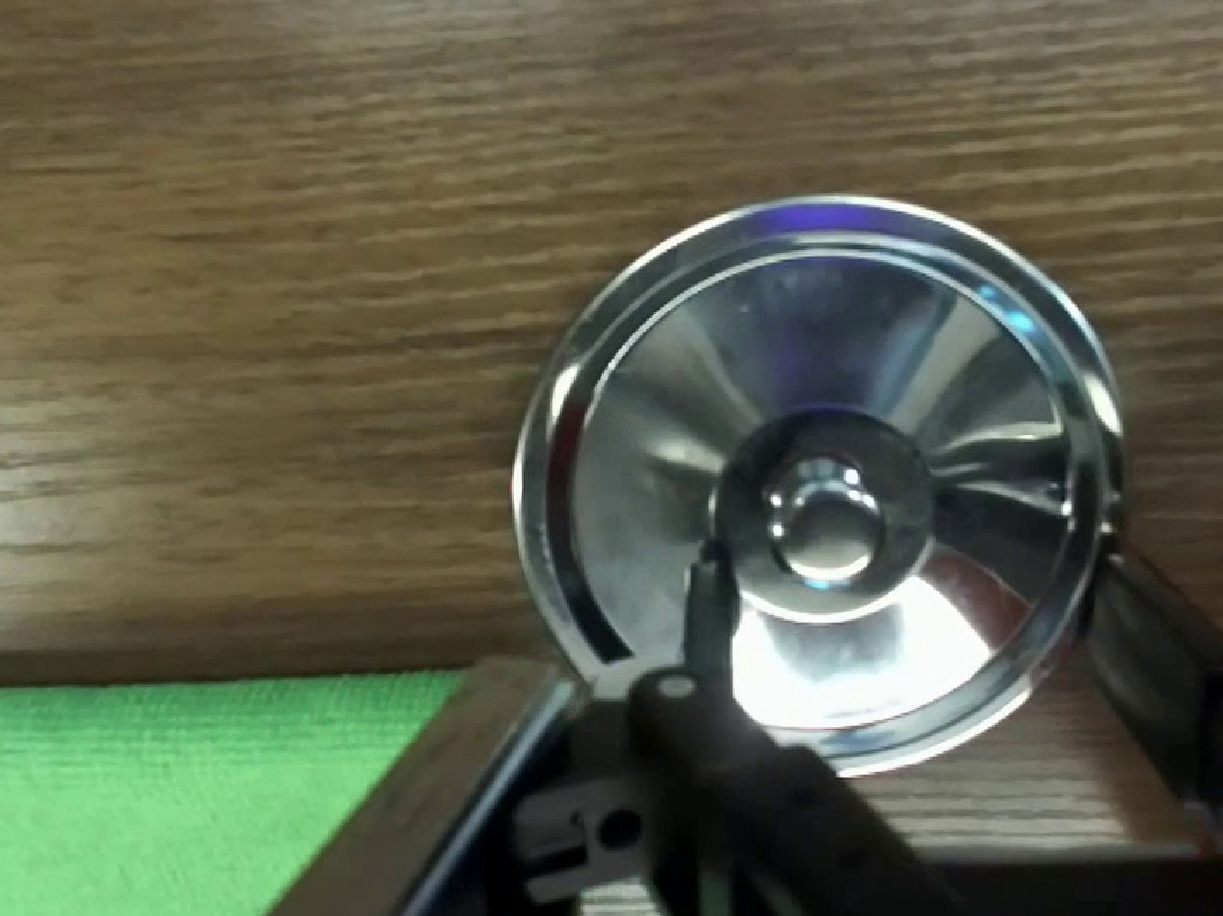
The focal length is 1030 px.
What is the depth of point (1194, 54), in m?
0.149
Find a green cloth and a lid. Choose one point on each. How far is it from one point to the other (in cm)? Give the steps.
Green cloth: at (96, 821), depth ≈ 17.3 cm
Lid: at (828, 396), depth ≈ 15.9 cm
Offset in the image plane ≈ 14.0 cm
Depth offset = 17.3 - 15.9 = 1.4 cm
Straight-line distance = √(offset in the image plane² + depth offset²) = √(14.0² + 1.4²) = 14.1 cm
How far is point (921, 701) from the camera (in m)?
0.176
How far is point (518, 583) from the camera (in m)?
0.174
